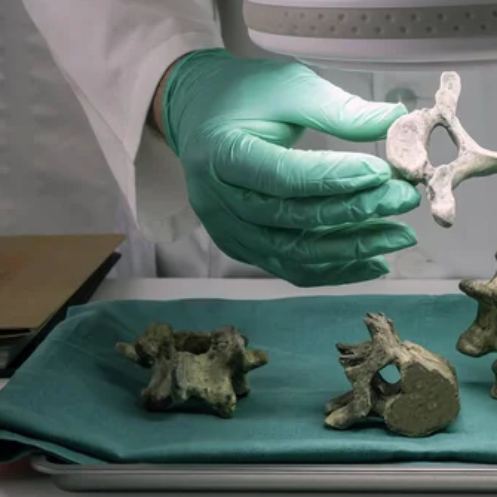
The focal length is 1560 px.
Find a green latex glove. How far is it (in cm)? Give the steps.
Pixel: (278, 177)
Edges: (174, 67), (387, 269)
Apparent size = sqrt((387 - 174)**2 + (269 - 67)**2) = 294 px
Real size ~ 15.0 cm
Depth = focal length * real size / apparent size = 1560 * 15.0 / 294 = 79.6 cm
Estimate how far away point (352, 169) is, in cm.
75.6
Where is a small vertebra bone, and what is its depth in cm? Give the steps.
Pixel: (447, 174)
Edges: (441, 76), (454, 220)
Apparent size = sqrt((454 - 441)**2 + (220 - 76)**2) = 145 px
Real size ~ 7.2 cm
Depth = focal length * real size / apparent size = 1560 * 7.2 / 145 = 77.5 cm
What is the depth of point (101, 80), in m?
0.933
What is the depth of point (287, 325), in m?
0.898
